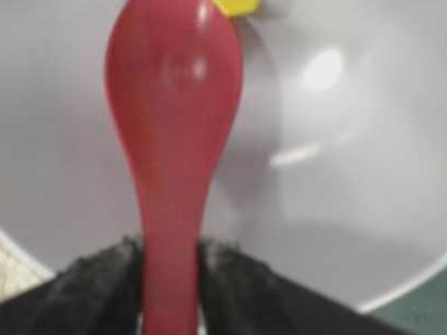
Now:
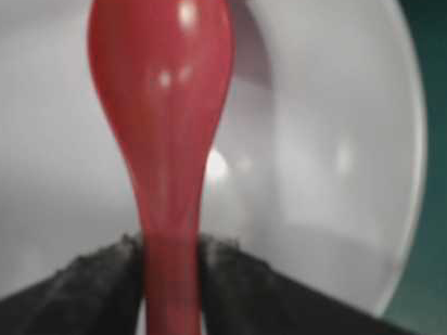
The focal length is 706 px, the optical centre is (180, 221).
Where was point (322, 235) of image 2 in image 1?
out of view
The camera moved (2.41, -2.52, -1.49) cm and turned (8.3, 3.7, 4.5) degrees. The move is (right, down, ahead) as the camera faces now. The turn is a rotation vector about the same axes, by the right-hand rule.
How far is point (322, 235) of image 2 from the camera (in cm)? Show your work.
Same point in image 1: out of view, so can't triangulate
Estimated depth: about 17.5 cm
